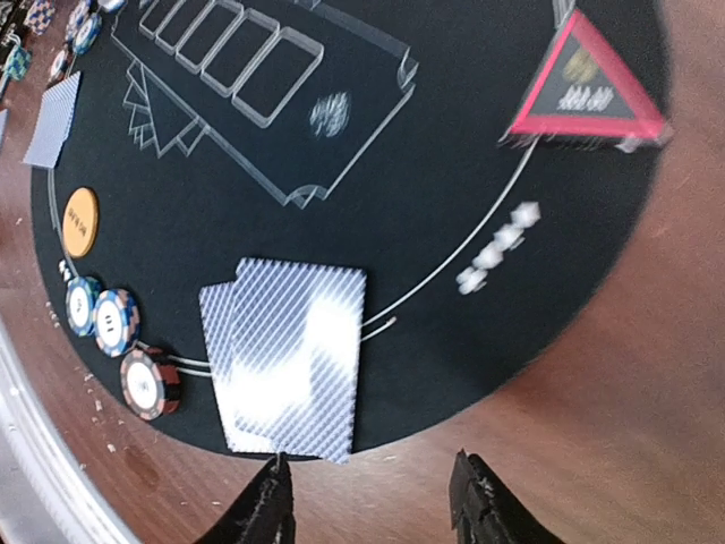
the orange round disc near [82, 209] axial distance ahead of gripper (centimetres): 15
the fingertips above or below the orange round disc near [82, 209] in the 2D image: below
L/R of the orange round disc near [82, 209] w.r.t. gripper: left
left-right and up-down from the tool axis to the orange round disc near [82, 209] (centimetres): left by 20 and up by 4
